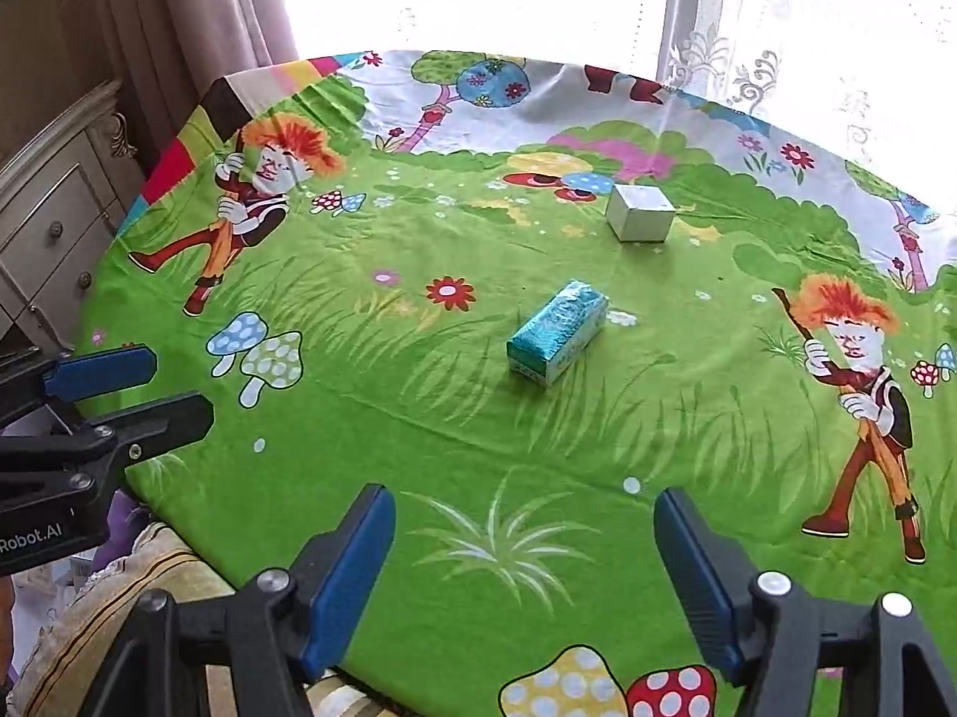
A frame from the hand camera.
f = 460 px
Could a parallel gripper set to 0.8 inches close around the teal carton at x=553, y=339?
no
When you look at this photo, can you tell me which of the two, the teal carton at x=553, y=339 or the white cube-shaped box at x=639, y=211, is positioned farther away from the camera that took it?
the white cube-shaped box
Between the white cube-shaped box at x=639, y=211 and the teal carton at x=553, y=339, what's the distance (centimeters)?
15.2 centimeters
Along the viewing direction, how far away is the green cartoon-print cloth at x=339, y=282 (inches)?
13.4 inches
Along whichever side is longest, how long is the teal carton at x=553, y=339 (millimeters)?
75 millimeters
